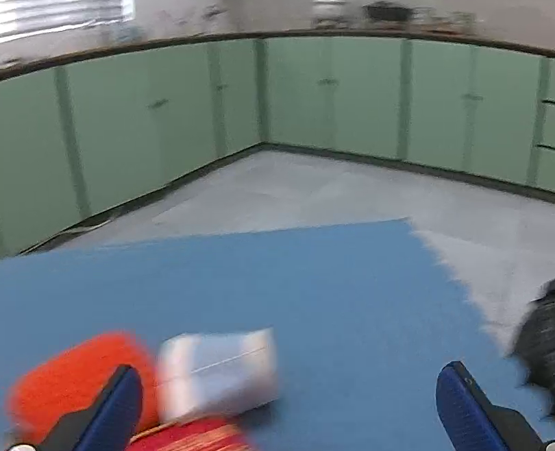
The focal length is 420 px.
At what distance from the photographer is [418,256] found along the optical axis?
438 mm

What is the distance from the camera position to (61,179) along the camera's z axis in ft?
5.078

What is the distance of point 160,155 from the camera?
1967mm

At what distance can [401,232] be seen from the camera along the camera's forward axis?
491 millimetres

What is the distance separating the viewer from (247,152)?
2.633m

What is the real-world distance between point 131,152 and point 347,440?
5.882ft

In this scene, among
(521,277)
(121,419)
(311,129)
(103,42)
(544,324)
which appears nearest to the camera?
(121,419)

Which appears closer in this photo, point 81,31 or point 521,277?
point 521,277

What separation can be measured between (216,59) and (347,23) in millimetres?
862

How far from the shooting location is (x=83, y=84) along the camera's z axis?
152.0 cm

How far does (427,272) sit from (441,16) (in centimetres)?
202.1

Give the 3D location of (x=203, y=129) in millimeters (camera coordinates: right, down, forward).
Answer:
(-392, -510, 2180)

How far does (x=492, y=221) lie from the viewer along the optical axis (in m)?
1.630

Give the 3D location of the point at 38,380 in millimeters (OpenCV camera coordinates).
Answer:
(-133, 83, 194)

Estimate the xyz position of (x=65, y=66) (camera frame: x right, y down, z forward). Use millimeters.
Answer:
(-836, -639, 1428)

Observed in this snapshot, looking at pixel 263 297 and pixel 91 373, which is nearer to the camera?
pixel 91 373

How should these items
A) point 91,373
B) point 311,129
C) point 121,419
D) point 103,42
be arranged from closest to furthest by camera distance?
1. point 121,419
2. point 91,373
3. point 103,42
4. point 311,129

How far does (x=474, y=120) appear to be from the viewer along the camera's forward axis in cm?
188.3

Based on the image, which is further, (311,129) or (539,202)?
(311,129)

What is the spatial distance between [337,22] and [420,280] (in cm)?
230.4

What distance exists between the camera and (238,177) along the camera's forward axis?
221.8 cm

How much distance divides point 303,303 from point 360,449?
0.537 ft

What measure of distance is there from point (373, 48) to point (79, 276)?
2004 millimetres
